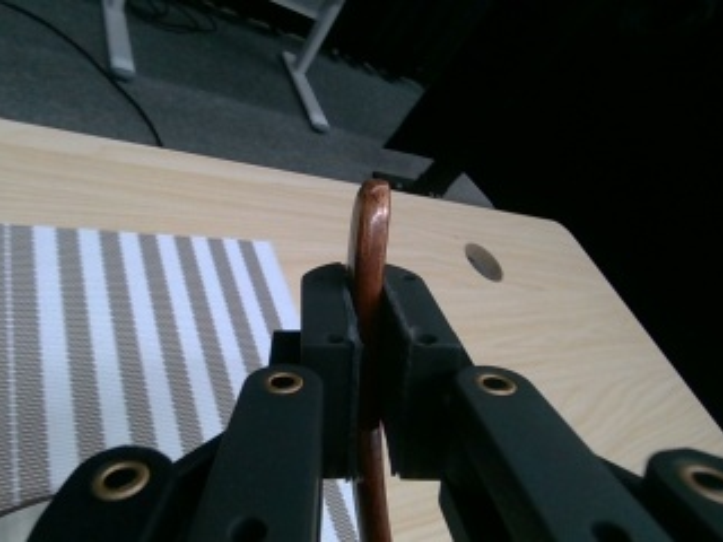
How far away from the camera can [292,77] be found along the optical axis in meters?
1.990

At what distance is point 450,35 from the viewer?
2590 mm

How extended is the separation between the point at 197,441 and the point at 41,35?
1.612 metres

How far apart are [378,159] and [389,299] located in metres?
1.966

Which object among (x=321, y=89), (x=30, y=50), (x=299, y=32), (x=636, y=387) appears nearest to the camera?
(x=636, y=387)

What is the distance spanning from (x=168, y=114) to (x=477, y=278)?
1.280 metres

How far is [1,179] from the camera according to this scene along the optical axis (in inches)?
10.11

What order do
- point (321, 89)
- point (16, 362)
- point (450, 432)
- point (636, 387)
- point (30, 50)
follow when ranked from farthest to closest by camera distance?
point (321, 89) > point (30, 50) > point (636, 387) > point (16, 362) > point (450, 432)

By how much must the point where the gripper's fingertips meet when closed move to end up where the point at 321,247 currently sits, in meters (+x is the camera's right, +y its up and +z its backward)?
(-0.030, 0.026, -0.267)

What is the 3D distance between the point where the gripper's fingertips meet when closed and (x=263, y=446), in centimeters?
5.9

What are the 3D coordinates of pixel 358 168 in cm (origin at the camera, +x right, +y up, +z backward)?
(-1.7, 39.0, -187.0)

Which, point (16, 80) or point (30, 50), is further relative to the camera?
point (30, 50)

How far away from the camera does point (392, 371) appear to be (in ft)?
0.283

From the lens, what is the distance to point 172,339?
0.259m

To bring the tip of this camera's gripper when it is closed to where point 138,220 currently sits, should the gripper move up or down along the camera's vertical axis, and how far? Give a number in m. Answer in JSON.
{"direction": "up", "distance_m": 0.039}

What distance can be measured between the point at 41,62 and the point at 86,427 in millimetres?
1476

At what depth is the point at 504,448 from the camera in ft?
0.195

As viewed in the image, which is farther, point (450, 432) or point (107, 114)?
point (107, 114)

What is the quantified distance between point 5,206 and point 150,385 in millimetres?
129

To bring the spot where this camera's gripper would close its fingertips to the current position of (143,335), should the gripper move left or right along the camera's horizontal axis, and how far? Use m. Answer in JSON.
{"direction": "left", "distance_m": 0.114}

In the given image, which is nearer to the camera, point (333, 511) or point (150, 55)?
point (333, 511)

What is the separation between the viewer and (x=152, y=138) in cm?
134.0

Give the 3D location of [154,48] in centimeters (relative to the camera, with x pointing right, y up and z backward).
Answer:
(-71.1, 76.6, -161.9)

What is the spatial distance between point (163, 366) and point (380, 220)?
195 mm

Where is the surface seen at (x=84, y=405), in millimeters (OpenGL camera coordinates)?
(-127, -62, -213)

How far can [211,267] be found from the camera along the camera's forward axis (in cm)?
30.5

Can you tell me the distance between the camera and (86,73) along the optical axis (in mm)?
1358
